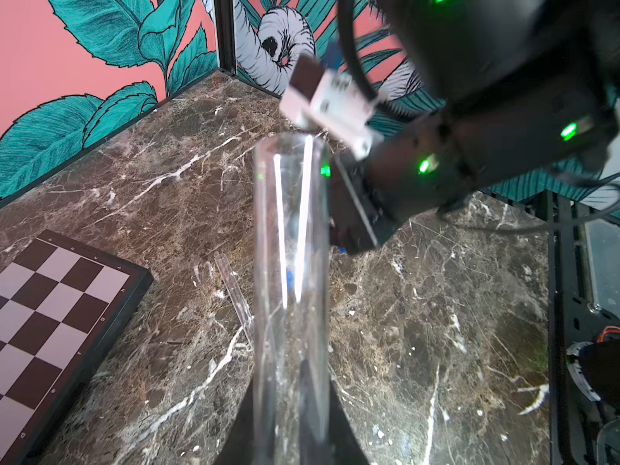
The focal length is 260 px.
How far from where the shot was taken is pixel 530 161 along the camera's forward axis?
14.3cm

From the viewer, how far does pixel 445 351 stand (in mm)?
338

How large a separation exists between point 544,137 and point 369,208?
0.301 feet

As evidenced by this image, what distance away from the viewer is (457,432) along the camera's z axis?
29.5 centimetres

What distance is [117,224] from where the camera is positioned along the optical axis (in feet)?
1.119

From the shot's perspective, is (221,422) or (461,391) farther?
(461,391)

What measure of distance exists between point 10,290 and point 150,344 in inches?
6.12

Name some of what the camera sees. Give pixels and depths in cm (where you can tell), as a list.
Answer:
- tube [291,281]
- chessboard [32,322]: 23.9 cm

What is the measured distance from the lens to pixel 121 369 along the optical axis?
260mm

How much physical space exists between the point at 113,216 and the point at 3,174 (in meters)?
0.182

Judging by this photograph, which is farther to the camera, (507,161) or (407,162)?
(407,162)

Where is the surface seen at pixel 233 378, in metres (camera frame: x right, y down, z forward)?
(-0.084, 0.147, 0.277)

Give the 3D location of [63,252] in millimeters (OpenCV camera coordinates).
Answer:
(-291, 22, 280)

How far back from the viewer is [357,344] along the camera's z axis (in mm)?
322

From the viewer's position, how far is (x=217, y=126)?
48.3 cm

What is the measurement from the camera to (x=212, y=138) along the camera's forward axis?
463 millimetres

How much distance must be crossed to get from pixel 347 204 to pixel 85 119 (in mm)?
500

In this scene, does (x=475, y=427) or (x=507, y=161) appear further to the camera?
(x=475, y=427)
